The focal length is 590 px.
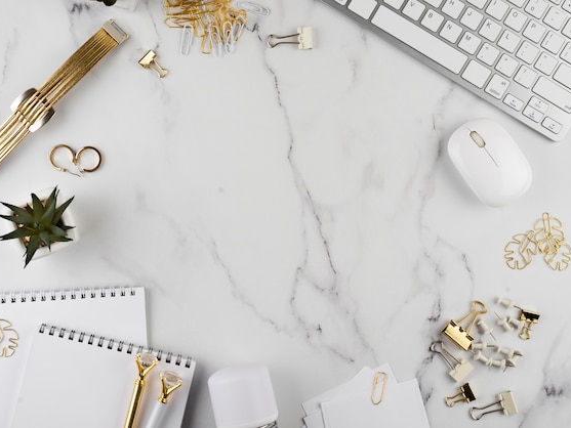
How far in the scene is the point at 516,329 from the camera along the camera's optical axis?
0.77 metres

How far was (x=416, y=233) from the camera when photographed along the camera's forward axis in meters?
0.76

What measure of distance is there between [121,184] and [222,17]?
25 centimetres

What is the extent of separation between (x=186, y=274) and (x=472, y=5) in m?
0.49

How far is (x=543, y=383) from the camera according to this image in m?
0.77

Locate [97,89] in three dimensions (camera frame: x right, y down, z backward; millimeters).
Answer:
(-235, -156, -730)

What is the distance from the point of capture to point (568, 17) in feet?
2.37

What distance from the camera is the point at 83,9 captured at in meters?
0.72

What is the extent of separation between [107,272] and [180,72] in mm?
271

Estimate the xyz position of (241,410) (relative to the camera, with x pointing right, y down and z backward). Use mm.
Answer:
(-51, 225, -671)

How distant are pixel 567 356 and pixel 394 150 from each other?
351mm

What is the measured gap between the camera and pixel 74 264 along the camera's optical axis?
74 cm

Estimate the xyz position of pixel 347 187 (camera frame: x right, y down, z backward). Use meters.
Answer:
(0.08, -0.03, -0.75)

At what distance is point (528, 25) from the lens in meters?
0.72

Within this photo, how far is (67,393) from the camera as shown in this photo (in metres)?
0.72

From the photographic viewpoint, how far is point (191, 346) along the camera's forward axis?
75cm

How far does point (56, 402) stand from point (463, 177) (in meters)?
0.57

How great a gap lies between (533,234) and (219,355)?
43 centimetres
